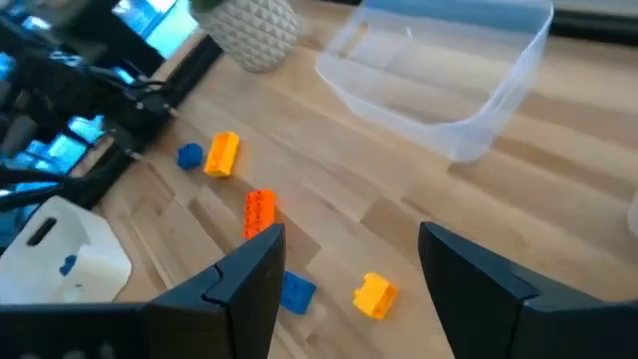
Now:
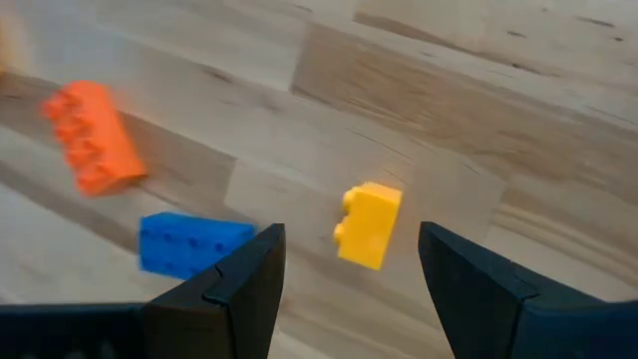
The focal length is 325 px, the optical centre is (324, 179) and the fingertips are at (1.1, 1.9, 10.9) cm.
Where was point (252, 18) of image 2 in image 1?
[354, 185]
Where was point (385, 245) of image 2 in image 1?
[376, 304]
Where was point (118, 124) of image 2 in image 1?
[274, 212]
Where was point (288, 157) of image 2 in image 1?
[346, 253]
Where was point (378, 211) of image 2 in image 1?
[377, 285]
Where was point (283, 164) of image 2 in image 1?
[343, 256]
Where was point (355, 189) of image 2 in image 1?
[371, 273]
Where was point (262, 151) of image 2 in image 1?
[335, 247]
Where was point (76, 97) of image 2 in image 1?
[263, 195]
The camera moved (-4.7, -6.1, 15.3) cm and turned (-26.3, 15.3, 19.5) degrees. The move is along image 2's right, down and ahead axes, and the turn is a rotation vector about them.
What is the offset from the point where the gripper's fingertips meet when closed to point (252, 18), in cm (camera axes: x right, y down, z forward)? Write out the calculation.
In image 1: (354, 185)
Lens distortion: small, but there's too little parallax to triangulate reliably
Estimated depth ≈ 17.8 cm
Right of the camera = (x - centre x) * depth / focal length = (252 - 324) * 17.8 / 325 = -3.9 cm
Down from the camera = (y - centre y) * depth / focal length = (18 - 179) * 17.8 / 325 = -8.8 cm
From the fingertips = (right, down, depth) - fingertips = (-3.9, -8.8, 17.8) - (1.1, 1.9, 10.9) = (-5.0, -10.7, 6.9) cm
Between the fingers? no
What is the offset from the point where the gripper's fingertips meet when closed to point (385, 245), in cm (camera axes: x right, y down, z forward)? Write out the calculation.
In image 1: (376, 304)
Lens distortion: small
With the camera's turn undone = (376, 304) rotated by (26.3, -15.3, -19.5) degrees = (300, 142)
Parallax in y = 142 - 245 = -103 px
Pixels from centre = 142 - 179 = -37 px
Depth = (focal length * move down - pixels from centre * move ahead) / parallax = (325 * (-6.1) - (-37) * 15.3) / (-103) = (-1982.5 - (-566.1)) / (-103) = -1416.4 / (-103) = 13.8 cm
Right of the camera = (x - centre x) * depth / focal length = (385 - 324) * 13.8 / 325 = 2.6 cm
Down from the camera = (y - centre y) * depth / focal length = (245 - 179) * 13.8 / 325 = 2.8 cm
From the fingertips = (right, down, depth) - fingertips = (2.6, 2.8, 13.8) - (1.1, 1.9, 10.9) = (1.5, 0.9, 2.9) cm
Between the fingers? no
